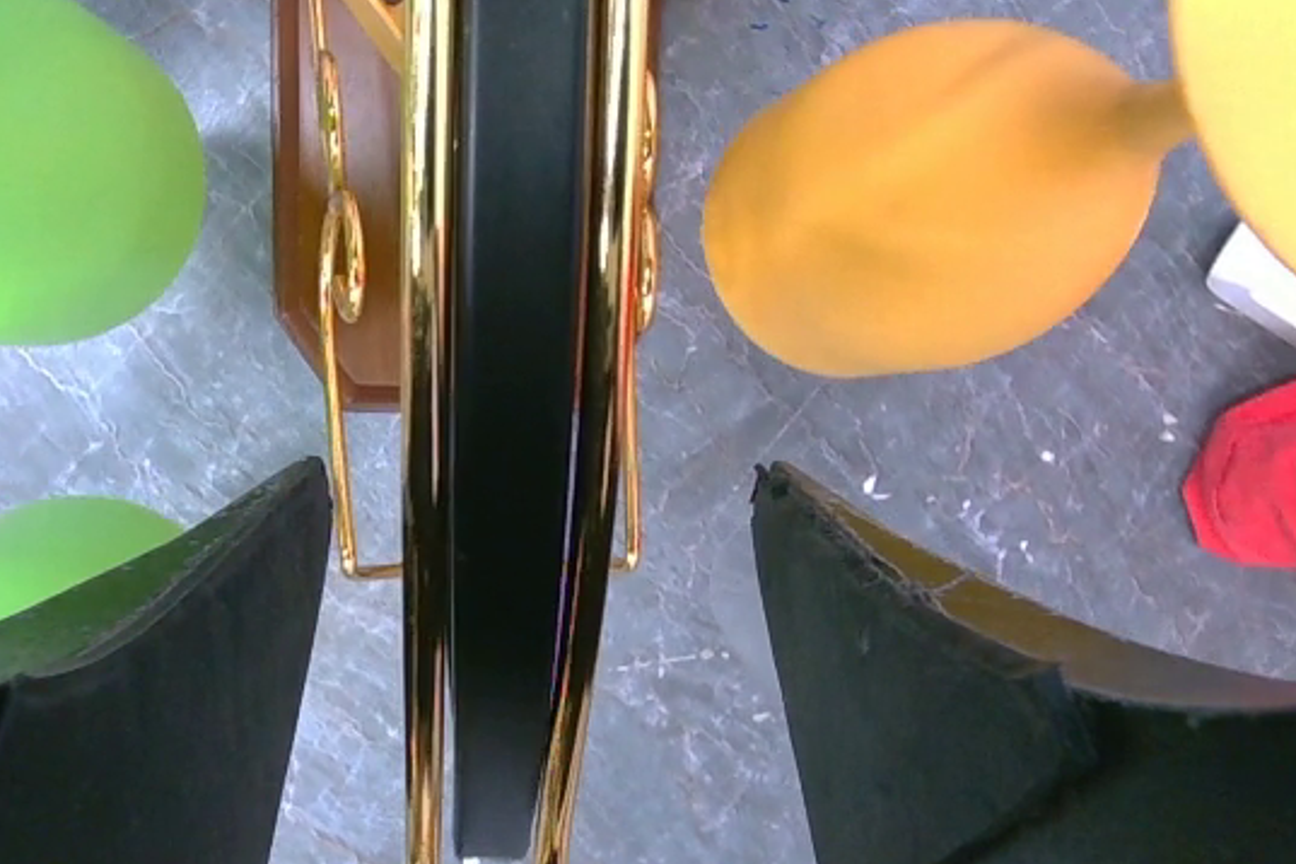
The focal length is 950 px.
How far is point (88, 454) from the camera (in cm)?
35.6
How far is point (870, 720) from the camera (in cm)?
9.7
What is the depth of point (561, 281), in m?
0.105
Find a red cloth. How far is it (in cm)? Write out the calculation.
Position in the image: (1256, 481)
Opposite edges: (1252, 401), (1252, 563)
Span in the image = 563 − 401 = 162 px
Actual span ≈ 6.3 cm
Distance from the camera = focal length × actual span / span in the image = 950 × 6.3 / 162 = 36.9 cm
